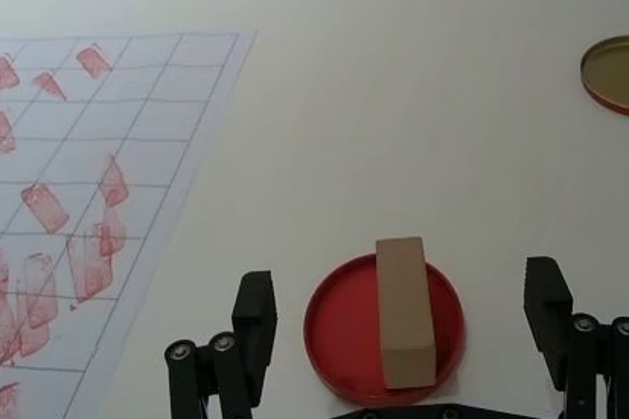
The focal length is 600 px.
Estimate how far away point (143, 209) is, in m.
0.306
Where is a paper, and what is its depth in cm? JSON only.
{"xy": [156, 128], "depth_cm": 34.5}
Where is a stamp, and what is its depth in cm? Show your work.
Position in the image: (407, 311)
Endpoints: (399, 237), (411, 388)
Size in the image = √((411 - 399)² + (388 - 237)²) = 151 px
Physical size ≈ 5.4 cm
Distance = focal length × physical size / size in the image = 600 × 5.4 / 151 = 21.5 cm
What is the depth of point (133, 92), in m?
0.368
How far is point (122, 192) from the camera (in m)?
0.314
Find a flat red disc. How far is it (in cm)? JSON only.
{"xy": [335, 329], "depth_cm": 24.3}
